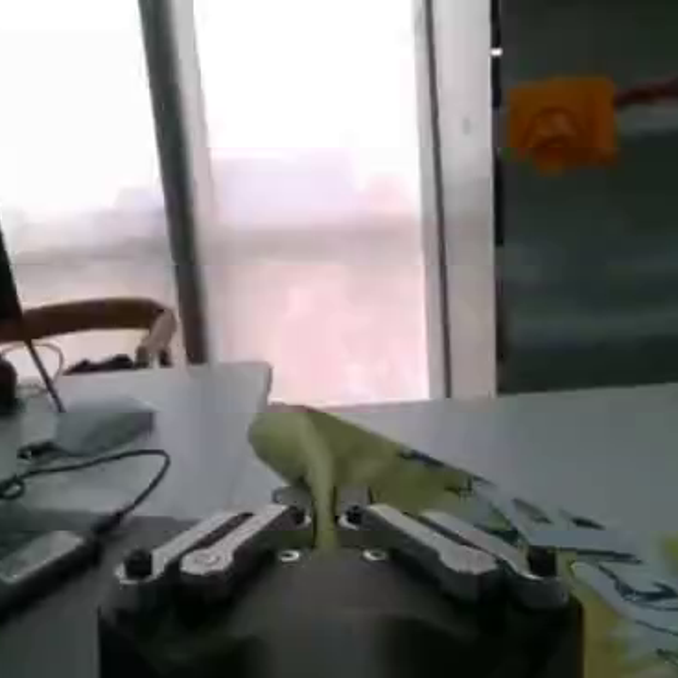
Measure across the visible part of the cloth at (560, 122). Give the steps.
True size ≈ 15.1 cm
Endpoints: (558, 78), (564, 168)
Apparent size = sqrt((564 - 558)^2 + (168 - 78)^2) = 90 px
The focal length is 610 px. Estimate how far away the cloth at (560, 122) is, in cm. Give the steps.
Distance = focal length * true size / apparent size = 610 * 15.1 / 90 = 102.3 cm
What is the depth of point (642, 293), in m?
1.268
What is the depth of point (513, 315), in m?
1.208
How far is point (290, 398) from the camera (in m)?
1.838
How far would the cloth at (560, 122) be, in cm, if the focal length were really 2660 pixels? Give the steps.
Distance = focal length * true size / apparent size = 2660 * 15.1 / 90 = 446.3 cm
